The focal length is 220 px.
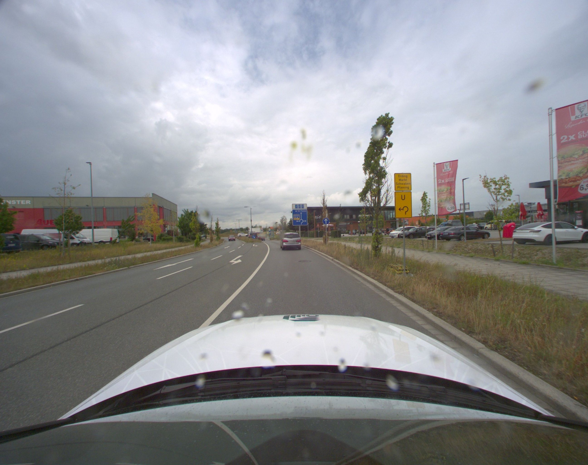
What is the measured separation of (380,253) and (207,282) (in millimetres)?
7060

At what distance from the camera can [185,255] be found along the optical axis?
19360mm

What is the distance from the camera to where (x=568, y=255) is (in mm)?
12256

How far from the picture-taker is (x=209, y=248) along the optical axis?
27.8 m

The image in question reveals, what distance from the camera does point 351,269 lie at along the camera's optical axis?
8.32 metres

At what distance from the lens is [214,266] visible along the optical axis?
35.0ft

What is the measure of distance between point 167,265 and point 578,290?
15555 mm

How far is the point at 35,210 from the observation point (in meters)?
51.2

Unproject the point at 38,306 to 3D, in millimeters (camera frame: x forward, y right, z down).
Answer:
(5397, -6373, 1813)

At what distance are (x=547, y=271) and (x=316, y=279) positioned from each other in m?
6.77

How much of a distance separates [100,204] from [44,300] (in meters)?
65.3

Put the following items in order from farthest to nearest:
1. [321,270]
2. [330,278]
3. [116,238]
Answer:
[116,238], [321,270], [330,278]

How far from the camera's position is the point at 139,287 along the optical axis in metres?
6.83

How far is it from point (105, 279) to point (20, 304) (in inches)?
137

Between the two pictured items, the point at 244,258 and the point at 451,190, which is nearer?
the point at 244,258

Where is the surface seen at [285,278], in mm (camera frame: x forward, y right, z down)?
(7384, -441, 1562)

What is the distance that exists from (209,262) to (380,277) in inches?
391

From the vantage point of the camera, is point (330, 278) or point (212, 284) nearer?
point (212, 284)

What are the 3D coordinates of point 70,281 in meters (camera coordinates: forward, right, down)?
(8.67, -8.98, 1.96)

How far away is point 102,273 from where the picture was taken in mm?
10317

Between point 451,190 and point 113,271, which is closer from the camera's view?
point 113,271

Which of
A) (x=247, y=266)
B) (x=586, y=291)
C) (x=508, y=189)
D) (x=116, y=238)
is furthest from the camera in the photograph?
(x=116, y=238)

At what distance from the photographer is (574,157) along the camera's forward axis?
9069mm
